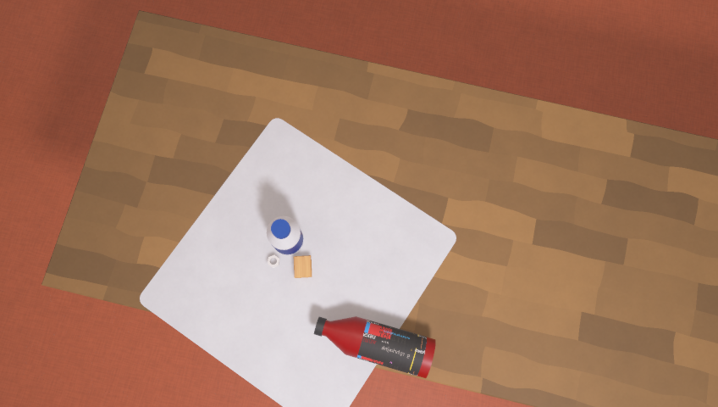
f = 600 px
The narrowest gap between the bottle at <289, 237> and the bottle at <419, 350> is 11.8 cm.
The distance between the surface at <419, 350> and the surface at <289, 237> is 27.4 cm.
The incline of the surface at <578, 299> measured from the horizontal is 0 degrees.
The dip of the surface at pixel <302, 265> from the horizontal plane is 0 degrees.
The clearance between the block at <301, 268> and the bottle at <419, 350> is 7.2 cm.
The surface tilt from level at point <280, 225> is 0 degrees.
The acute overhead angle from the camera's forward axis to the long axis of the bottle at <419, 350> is 76 degrees.
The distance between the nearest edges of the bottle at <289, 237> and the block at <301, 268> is 0.5 cm.
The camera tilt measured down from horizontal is 77 degrees.
